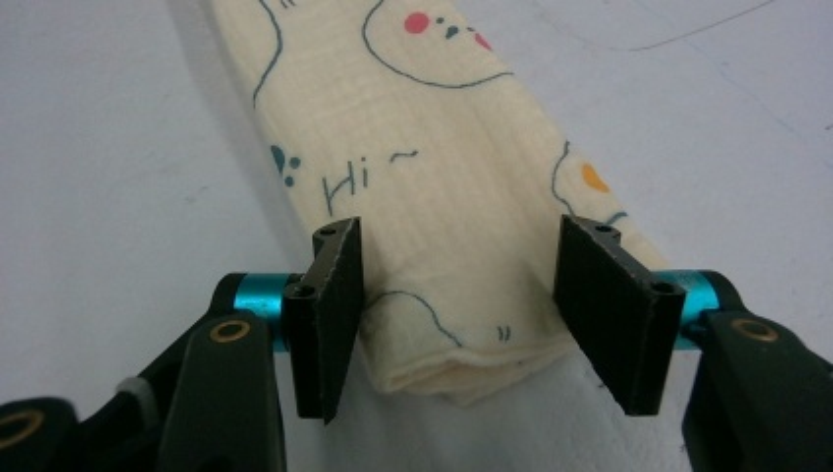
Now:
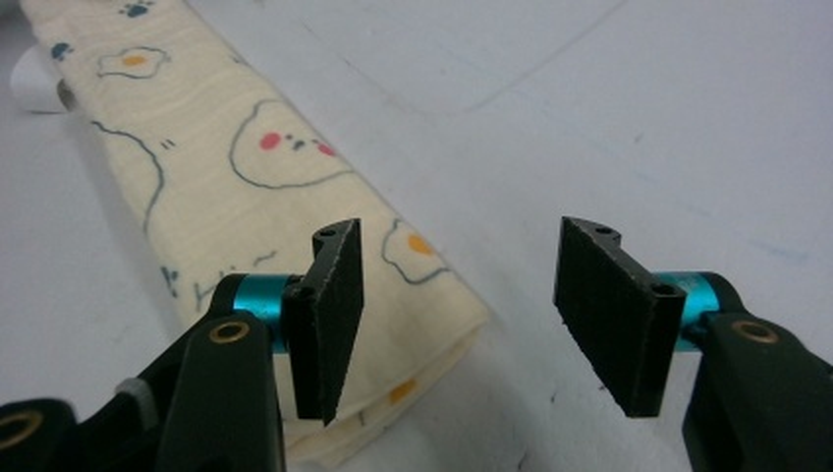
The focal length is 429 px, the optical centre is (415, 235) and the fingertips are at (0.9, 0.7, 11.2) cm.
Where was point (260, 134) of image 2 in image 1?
[404, 13]
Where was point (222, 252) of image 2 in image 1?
[350, 139]
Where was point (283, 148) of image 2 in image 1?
[433, 34]
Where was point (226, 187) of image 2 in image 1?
[356, 64]
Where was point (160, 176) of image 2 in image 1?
[278, 37]
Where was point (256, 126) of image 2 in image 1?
[399, 2]
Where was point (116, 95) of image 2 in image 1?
out of view
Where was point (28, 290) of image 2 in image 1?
[80, 118]
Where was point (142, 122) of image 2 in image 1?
out of view
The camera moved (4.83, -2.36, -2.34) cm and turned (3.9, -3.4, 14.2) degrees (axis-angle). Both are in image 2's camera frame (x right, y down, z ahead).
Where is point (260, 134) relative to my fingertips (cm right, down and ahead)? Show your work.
Match in image 1: (404, 13)
Lens distortion: small
With the camera's turn undone = (404, 13) rotated by (-3.9, 3.4, -14.2) degrees = (380, 55)
Disparity in x = 380 − 260 = 120 px
Pixels from centre = 380 − 415 = -35 px
Depth = (focal length × move right − pixels from centre × move ahead) ÷ disparity = (429 × 4.83 − (-35) × (-2.34)) ÷ 120 = (2072.07 − 81.9) ÷ 120 = 1990.17 ÷ 120 = 16.6 cm
Right of the camera = (x − centre x) × depth ÷ focal length = (260 − 415) × 16.6 ÷ 429 = -6.0 cm
Down from the camera = (y − centre y) × depth ÷ focal length = (134 − 235) × 16.6 ÷ 429 = -3.9 cm
Offset = (right, down, depth) − fingertips = (-6.0, -3.9, 16.6) − (0.9, 0.7, 11.2) = (-6.9, -4.6, 5.4) cm
Between the fingers? no
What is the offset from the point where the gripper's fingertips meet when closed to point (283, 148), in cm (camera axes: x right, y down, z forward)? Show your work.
Match in image 1: (433, 34)
Lens distortion: small
With the camera's turn undone = (433, 34) rotated by (-3.9, 3.4, -14.2) degrees = (412, 67)
Disparity in x = 412 − 283 = 129 px
Pixels from centre = 412 − 415 = -3 px
Depth = (focal length × move right − pixels from centre × move ahead) ÷ disparity = (429 × 4.83 − (-3) × (-2.34)) ÷ 129 = (2072.07 − 7.02) ÷ 129 = 2065.05 ÷ 129 = 16.0 cm
Right of the camera = (x − centre x) × depth ÷ focal length = (283 − 415) × 16.0 ÷ 429 = -4.9 cm
Down from the camera = (y − centre y) × depth ÷ focal length = (148 − 235) × 16.0 ÷ 429 = -3.2 cm
Offset = (right, down, depth) − fingertips = (-4.9, -3.2, 16.0) − (0.9, 0.7, 11.2) = (-5.8, -3.9, 4.8) cm
Between the fingers? no
